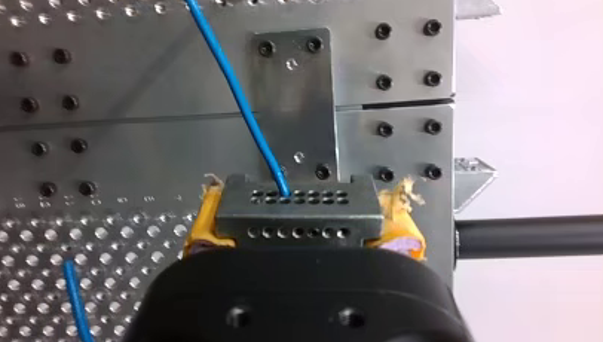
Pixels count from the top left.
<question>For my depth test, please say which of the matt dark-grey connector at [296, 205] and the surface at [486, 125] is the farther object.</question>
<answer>surface at [486, 125]</answer>
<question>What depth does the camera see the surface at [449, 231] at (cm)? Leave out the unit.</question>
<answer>30.8</answer>
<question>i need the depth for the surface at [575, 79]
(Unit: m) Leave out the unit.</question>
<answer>0.313</answer>
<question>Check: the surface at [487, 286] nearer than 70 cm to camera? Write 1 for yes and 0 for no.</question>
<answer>1</answer>
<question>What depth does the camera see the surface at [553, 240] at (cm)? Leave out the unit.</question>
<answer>33.1</answer>
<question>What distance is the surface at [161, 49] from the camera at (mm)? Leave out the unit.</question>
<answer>296</answer>
